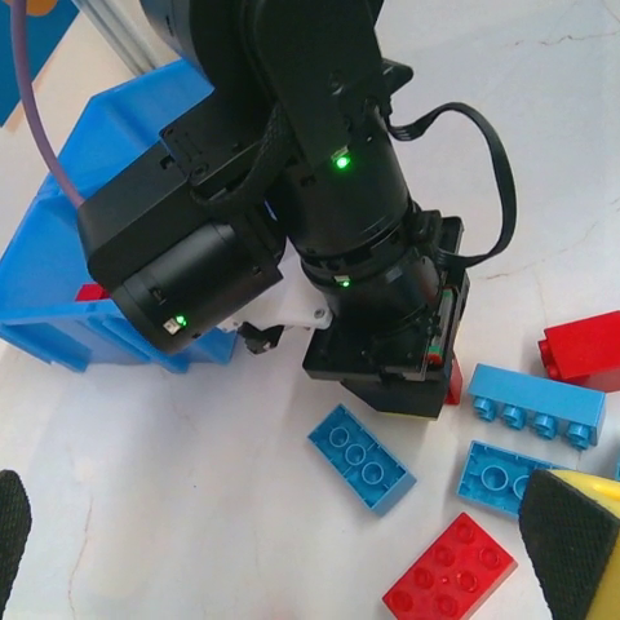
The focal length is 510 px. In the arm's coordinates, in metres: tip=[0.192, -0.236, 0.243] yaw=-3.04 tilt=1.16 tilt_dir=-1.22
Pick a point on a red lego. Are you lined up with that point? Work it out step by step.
Red lego: pixel (465, 565)
Where the gripper would land if lowered straight down: (497, 616)
Offset right in the image ≈ -0.007 m
Offset up in the image ≈ 0.022 m
Image right, in the arm's axes = (cos(yaw), sin(yaw)) = (cos(-3.04), sin(-3.04)) = (-0.995, -0.101)
Image up, in the arm's axes = (-sin(yaw), cos(yaw)) = (0.101, -0.995)
Move = offset right × image right + offset up × image up = -0.007 × (-0.995, -0.101) + 0.022 × (0.101, -0.995) = (0.009, -0.021) m
New position = tip + move = (0.192, -0.236) + (0.009, -0.021) = (0.201, -0.257) m
Length of the move = √(0.009² + (-0.021)²) = 0.023 m
Lined up (within 0.02 m)? 0.023 ≥ 0.02, so no
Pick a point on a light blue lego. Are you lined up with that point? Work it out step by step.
Light blue lego: pixel (371, 470)
Where the gripper would land if lowered straight down: (497, 616)
Offset right in the image ≈ -0.049 m
Offset up in the image ≈ 0.077 m
Image right, in the arm's axes = (cos(yaw), sin(yaw)) = (cos(-3.04), sin(-3.04)) = (-0.995, -0.101)
Image up, in the arm's axes = (-sin(yaw), cos(yaw)) = (0.101, -0.995)
Move = offset right × image right + offset up × image up = -0.049 × (-0.995, -0.101) + 0.077 × (0.101, -0.995) = (0.057, -0.072) m
New position = tip + move = (0.192, -0.236) + (0.057, -0.072) = (0.249, -0.308) m
Length of the move = √(0.057² + (-0.072)²) = 0.092 m
Lined up (within 0.02 m)? 0.092 ≥ 0.02, so no
